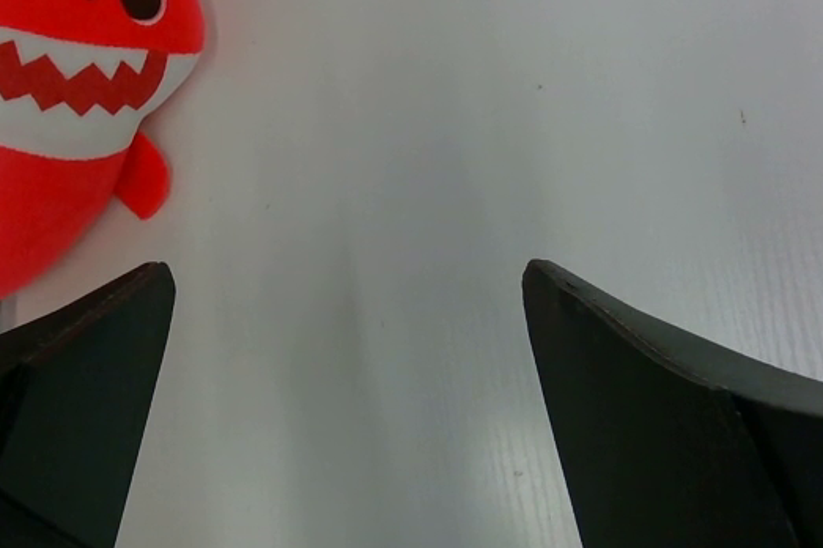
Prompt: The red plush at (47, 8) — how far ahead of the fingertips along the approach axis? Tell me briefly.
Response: Approx. 0.125 m.

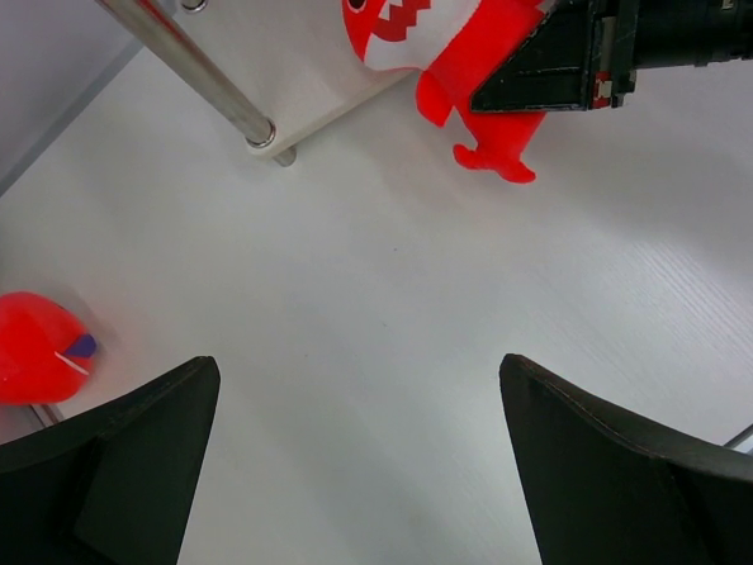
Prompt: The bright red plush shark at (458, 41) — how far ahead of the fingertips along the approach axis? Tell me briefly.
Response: Approx. 0.269 m.

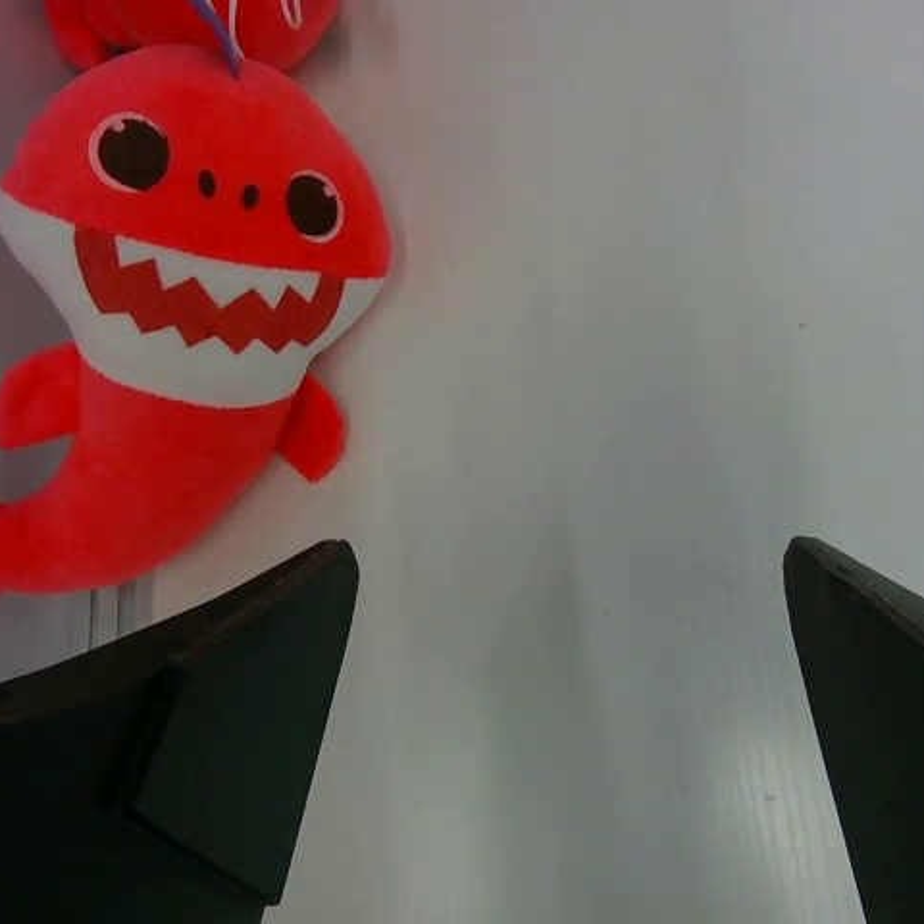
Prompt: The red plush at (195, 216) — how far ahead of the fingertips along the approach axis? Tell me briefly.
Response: Approx. 0.125 m.

